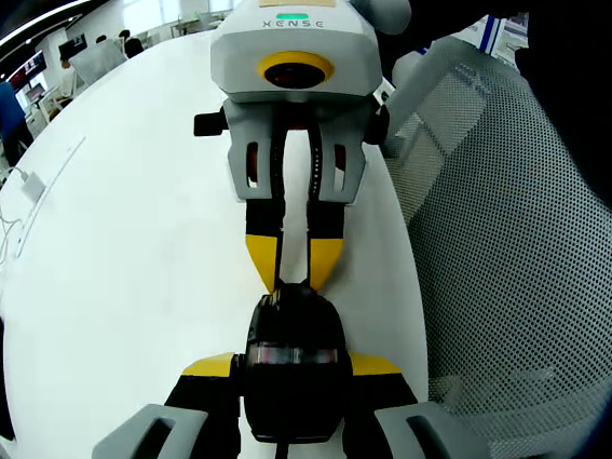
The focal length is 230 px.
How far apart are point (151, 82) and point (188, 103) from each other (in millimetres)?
285

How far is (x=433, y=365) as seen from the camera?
0.160 m

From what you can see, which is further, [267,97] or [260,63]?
[267,97]

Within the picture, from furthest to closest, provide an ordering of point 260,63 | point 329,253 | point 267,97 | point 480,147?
point 480,147 → point 329,253 → point 267,97 → point 260,63

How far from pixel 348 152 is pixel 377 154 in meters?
0.177

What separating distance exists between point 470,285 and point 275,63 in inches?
8.30

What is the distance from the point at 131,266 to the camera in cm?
17.0

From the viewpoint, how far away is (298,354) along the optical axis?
3.07 inches

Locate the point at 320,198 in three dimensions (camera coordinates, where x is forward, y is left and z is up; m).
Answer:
(0.136, -0.008, 0.019)

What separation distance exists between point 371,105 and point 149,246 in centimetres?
21.8

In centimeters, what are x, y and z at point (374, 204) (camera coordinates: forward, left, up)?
(23.4, -7.1, 2.7)

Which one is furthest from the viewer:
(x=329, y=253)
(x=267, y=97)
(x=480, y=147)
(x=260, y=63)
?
(x=480, y=147)

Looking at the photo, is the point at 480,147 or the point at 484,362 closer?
the point at 484,362

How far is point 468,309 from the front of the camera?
15.4 cm

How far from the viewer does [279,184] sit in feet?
0.459

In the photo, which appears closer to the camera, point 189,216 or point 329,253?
point 329,253

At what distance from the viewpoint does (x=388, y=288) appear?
0.605ft

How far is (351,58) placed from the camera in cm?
6.6

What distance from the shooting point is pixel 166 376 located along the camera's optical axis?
126mm

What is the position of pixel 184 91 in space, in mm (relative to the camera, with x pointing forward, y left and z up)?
(371, 253, 295)

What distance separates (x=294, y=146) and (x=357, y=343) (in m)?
0.229

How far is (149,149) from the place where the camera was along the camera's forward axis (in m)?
0.261

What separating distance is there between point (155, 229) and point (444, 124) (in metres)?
0.343
